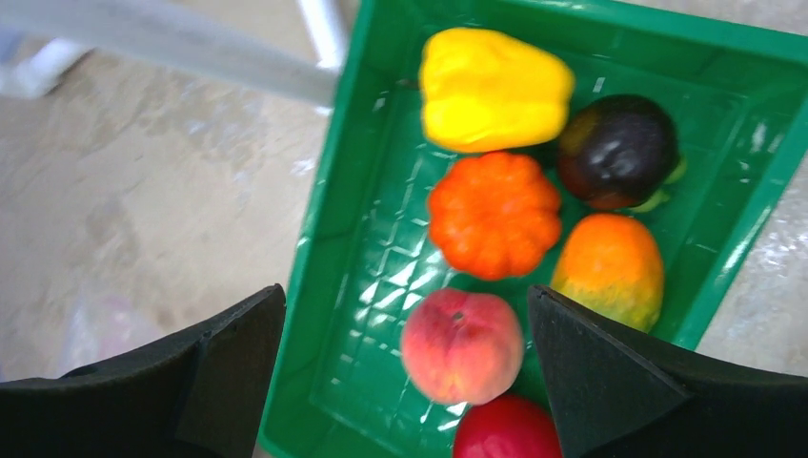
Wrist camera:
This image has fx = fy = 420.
- How far am I from the green tray at (722, 71), measured at the fingertips? I need it in cm.
- roughly 21.1 centimeters
- Give the lateral move that would center the gripper on the eggplant at (618, 157). I need it in cm.
- 10.9 centimeters to the right
- depth from camera for the eggplant at (618, 157)
I need it in cm.
- roughly 21.3 centimeters
